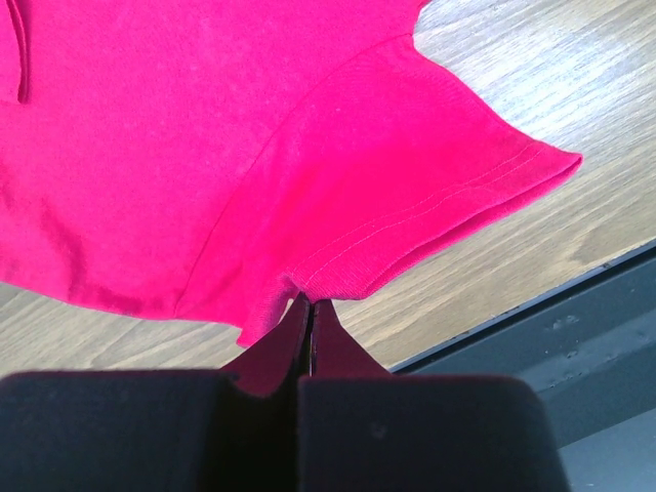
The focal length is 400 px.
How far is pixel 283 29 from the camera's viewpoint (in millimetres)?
204

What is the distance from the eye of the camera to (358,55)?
21.0 cm

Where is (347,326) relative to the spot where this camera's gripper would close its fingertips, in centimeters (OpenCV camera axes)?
(1.8, 3.2, 12.1)

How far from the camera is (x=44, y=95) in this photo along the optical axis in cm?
20.8

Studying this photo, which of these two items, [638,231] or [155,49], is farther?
[638,231]

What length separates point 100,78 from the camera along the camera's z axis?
0.681 feet

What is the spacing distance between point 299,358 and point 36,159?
216mm

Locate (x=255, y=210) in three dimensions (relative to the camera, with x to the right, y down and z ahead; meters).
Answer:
(-0.044, -0.024, 0.235)

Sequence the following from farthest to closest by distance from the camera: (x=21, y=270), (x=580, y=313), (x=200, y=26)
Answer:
(x=580, y=313), (x=21, y=270), (x=200, y=26)

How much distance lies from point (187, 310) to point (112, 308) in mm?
44

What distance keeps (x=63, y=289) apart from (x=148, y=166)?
9.1 cm

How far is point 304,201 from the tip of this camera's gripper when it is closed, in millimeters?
91

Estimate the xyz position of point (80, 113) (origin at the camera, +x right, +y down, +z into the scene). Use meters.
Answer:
(-0.134, -0.074, 0.213)

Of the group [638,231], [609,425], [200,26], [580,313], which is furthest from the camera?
[609,425]

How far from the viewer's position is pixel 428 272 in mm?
258

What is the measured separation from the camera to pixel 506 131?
21.2 cm

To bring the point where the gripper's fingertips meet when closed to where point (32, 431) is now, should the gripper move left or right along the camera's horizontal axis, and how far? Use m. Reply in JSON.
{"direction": "left", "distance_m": 0.017}

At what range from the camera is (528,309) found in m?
0.272

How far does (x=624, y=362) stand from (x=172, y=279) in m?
0.321

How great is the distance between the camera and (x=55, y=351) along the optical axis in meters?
0.267

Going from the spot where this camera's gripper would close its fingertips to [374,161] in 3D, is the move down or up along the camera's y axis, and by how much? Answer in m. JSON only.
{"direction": "up", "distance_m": 0.068}

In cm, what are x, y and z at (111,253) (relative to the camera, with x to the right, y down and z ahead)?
(-13.2, 0.2, 23.9)

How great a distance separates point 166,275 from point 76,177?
7.4 centimetres

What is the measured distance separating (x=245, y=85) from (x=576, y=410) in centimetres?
32.6

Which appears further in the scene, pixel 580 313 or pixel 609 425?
pixel 609 425

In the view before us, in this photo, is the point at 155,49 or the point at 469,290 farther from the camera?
the point at 469,290

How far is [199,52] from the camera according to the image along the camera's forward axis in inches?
8.10
